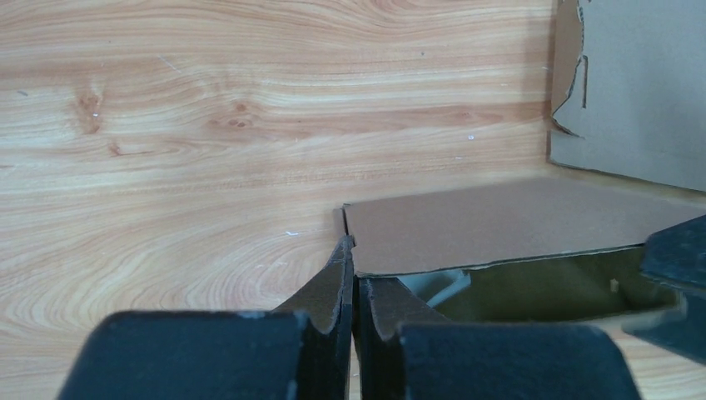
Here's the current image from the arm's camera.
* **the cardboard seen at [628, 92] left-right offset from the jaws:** right: 0.182 metres
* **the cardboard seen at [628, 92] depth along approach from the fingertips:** 0.129 metres
